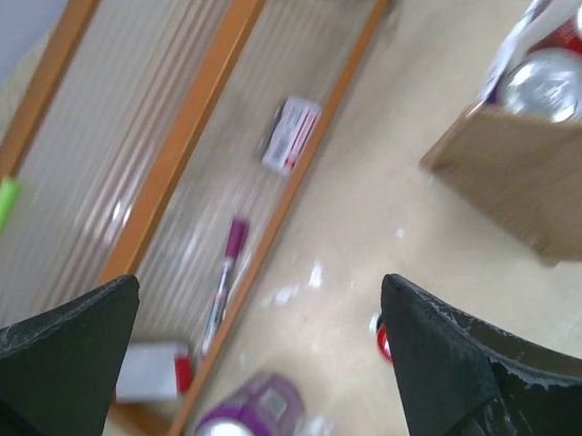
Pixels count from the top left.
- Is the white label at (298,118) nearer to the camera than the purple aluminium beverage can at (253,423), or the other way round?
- the purple aluminium beverage can
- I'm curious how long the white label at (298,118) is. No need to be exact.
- 7 centimeters
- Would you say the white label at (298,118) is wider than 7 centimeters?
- no
